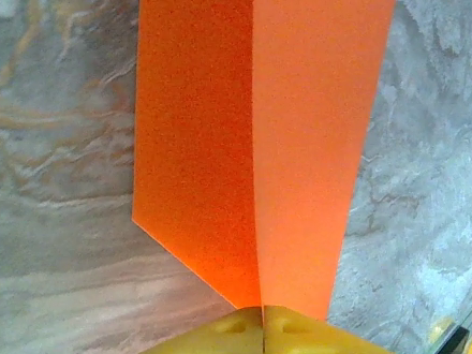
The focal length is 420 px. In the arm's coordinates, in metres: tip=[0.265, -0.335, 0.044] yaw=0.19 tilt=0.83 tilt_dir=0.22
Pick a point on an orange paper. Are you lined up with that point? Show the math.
Orange paper: pixel (282, 53)
Going straight down, the gripper lands at: (178, 273)
Error right in the image ≈ 0.027 m
Error up in the image ≈ 0.055 m
Image right, in the arm's axes = (cos(yaw), sin(yaw)) = (cos(0.19), sin(0.19)) = (0.982, 0.189)
Image up, in the arm's axes = (-sin(yaw), cos(yaw)) = (-0.189, 0.982)
Move = error right × image right + error up × image up = 0.027 × (0.982, 0.189) + 0.055 × (-0.189, 0.982) = (0.016, 0.059) m
Goal = tip + move = (0.265, -0.335) + (0.016, 0.059) = (0.281, -0.276) m
Distance to move = √(0.016² + 0.059²) = 0.061 m
Lined up (within 0.02 m)? 0.061 ≥ 0.02, so no
